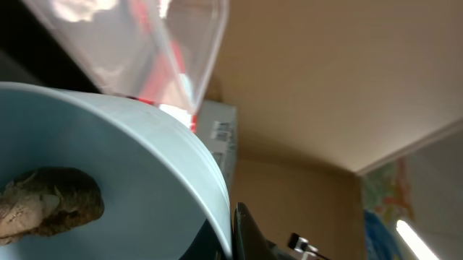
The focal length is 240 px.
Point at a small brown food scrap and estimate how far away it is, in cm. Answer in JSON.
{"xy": [51, 198], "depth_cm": 11.3}
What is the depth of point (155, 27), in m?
0.152
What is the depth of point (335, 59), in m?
0.570
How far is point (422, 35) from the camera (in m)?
0.469
